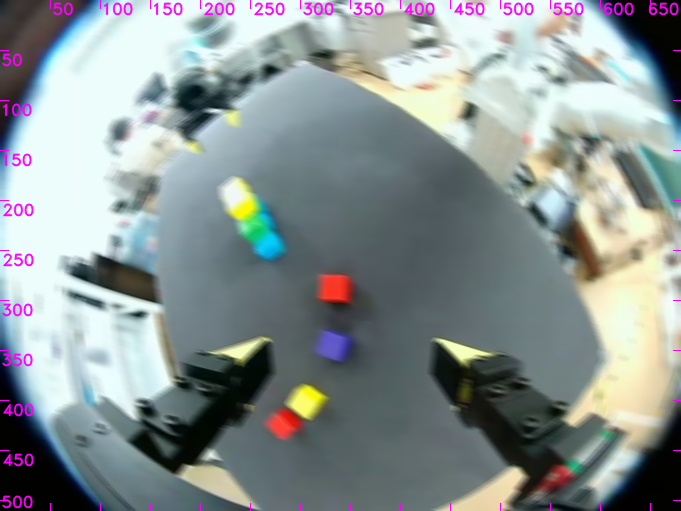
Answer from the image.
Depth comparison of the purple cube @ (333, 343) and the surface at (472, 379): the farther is the purple cube @ (333, 343).
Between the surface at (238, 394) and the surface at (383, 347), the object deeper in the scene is the surface at (383, 347).
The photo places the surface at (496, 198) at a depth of 11.1 inches.
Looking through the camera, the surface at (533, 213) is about 26.4 inches away.
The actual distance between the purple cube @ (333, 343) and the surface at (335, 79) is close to 25.5 inches.
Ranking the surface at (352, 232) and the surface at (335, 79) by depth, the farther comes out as the surface at (335, 79).
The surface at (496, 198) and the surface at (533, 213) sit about 25.8 inches from each other.
